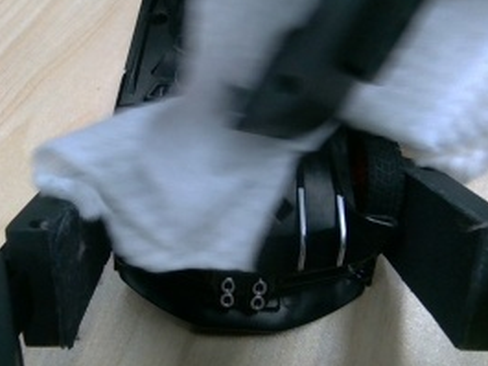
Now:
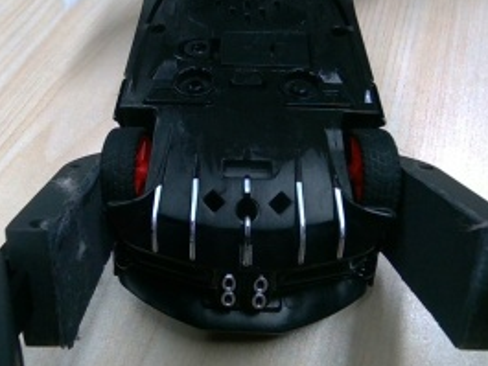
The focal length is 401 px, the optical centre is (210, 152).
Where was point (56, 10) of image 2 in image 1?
out of view
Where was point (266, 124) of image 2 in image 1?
moved
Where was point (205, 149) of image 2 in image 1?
moved
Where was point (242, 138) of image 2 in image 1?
moved
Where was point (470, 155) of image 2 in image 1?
hidden
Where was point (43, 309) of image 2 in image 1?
on the gripper
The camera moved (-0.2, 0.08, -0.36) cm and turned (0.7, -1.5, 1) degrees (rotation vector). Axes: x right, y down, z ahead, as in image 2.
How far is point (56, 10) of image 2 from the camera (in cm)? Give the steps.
In image 1: out of view, so can't triangulate
Depth by eye ~ 19.1 cm
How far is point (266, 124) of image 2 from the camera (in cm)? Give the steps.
In image 1: it moved, so can't triangulate
Depth by eye ~ 8.4 cm
